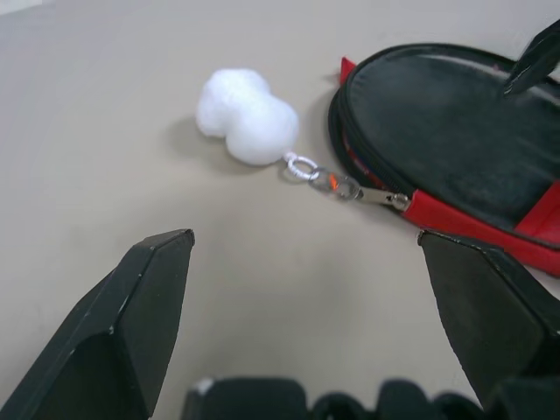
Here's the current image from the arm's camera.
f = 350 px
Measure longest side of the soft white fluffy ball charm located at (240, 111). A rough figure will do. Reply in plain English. Maybe 56 mm.
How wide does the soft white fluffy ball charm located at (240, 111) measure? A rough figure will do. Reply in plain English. The soft white fluffy ball charm located at (240, 111): about 40 mm.
